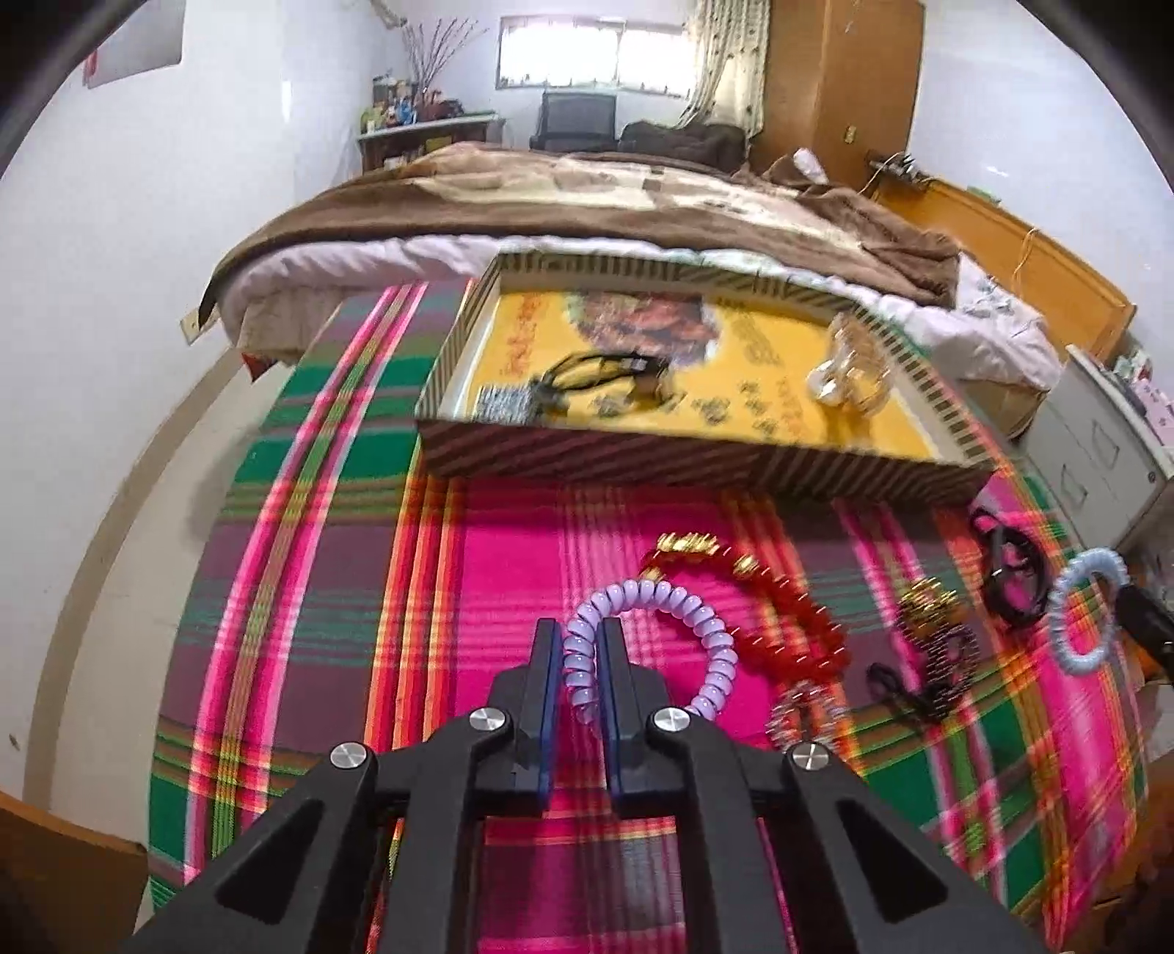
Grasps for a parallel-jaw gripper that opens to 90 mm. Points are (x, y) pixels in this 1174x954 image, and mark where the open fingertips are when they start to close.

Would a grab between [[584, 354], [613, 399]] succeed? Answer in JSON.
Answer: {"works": true}

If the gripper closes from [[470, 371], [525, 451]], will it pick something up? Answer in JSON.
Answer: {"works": false, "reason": "misses"}

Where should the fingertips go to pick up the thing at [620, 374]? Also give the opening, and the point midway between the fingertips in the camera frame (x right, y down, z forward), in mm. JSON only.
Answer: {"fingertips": [[575, 345], [622, 415]], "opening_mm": 75, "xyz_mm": [8, -77, 246]}

